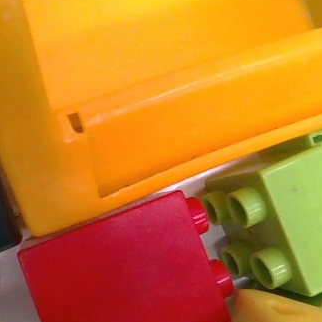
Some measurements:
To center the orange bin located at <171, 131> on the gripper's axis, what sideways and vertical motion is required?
right by 1.2 centimetres, up by 4.4 centimetres
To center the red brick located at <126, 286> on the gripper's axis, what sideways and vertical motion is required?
right by 0.4 centimetres, up by 1.2 centimetres
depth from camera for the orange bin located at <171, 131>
7.7 centimetres
